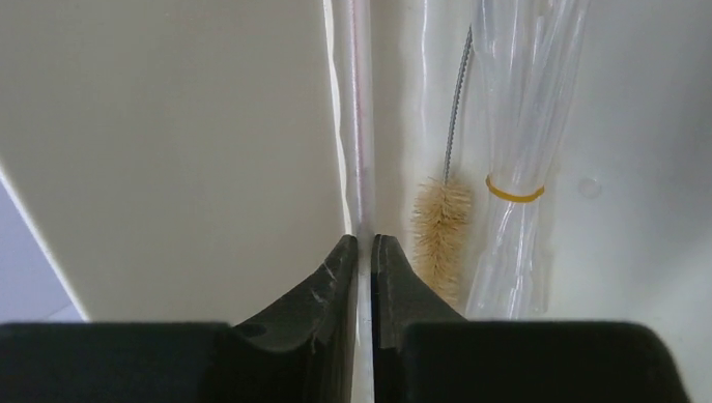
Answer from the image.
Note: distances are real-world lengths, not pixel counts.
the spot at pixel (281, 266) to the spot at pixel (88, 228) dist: 0.08 m.
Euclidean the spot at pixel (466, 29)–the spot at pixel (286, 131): 0.08 m.
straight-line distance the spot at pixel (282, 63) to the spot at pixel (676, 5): 0.12 m.
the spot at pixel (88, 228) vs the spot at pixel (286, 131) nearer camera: The spot at pixel (88, 228).
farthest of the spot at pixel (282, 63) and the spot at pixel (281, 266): The spot at pixel (281, 266).
